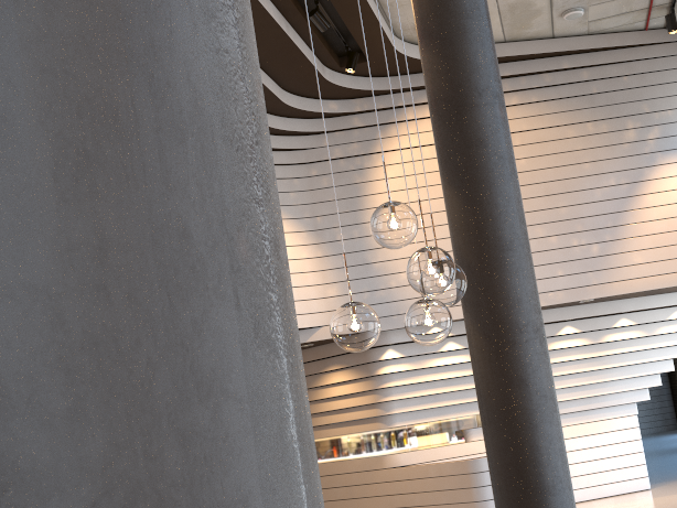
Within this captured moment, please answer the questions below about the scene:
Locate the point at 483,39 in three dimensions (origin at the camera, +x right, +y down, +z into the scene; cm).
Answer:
(71, -104, 479)

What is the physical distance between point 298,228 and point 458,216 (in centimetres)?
810

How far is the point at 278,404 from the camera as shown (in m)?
0.34

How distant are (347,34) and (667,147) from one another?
4.56 metres

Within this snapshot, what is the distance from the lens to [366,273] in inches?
497

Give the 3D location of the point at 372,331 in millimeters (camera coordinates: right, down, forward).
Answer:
(110, 252, 3156)

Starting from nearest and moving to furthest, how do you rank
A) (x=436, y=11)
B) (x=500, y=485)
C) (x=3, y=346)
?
(x=3, y=346), (x=500, y=485), (x=436, y=11)

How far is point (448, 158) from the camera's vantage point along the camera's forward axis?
473 centimetres

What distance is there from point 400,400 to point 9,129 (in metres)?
12.9

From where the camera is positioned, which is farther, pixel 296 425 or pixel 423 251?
pixel 423 251

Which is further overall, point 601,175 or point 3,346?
point 601,175

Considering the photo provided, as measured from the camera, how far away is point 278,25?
1032cm

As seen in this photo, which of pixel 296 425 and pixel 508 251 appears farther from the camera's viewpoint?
pixel 508 251

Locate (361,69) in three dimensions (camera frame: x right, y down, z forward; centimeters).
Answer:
(29, -231, 1242)

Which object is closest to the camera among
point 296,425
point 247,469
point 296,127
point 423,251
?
point 247,469

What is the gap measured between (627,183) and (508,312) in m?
8.92

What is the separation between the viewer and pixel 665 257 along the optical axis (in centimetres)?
1259

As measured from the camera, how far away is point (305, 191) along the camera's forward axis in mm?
12826

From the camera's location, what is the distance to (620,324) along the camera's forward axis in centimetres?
1346

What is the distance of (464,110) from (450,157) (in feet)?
0.75

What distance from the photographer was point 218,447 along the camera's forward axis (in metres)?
0.30

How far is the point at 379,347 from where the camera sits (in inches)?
504

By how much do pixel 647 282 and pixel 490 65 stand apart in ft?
27.9
